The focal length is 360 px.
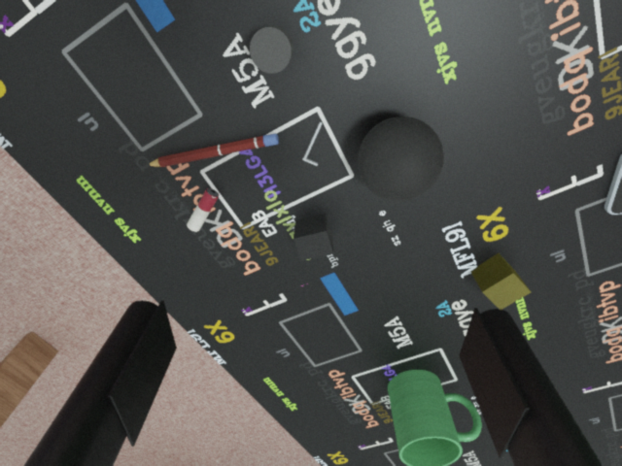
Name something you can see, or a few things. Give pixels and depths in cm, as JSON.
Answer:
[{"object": "mug", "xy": [427, 419], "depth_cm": 45.9}, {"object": "block", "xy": [500, 282], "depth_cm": 38.7}, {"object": "battery", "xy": [202, 210], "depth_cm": 37.4}, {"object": "cylinder", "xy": [271, 49], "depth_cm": 28.0}, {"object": "pencil", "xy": [216, 150], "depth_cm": 34.5}, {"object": "hex key", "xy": [311, 144], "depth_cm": 34.7}]

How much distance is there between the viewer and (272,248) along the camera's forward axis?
415 millimetres

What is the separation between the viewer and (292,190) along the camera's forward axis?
376 millimetres

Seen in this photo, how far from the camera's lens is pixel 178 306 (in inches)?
18.36

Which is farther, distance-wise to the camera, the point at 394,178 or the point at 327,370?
the point at 327,370

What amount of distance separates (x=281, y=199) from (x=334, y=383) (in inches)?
12.43

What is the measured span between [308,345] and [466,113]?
13.64 inches

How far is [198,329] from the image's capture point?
48.8 cm

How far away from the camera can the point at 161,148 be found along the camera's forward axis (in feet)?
1.17

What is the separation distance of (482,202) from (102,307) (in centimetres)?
152.6

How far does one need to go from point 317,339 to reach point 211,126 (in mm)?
306

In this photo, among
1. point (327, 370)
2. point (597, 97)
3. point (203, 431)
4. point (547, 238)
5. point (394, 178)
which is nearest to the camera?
point (394, 178)

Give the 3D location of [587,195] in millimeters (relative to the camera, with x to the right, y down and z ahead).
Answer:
(285, -39, 372)

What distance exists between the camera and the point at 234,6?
0.29m

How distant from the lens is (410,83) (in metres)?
0.32

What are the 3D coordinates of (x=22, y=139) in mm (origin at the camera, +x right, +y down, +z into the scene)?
(-281, -92, 353)

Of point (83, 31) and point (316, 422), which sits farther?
point (316, 422)

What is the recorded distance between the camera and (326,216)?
1.263 ft
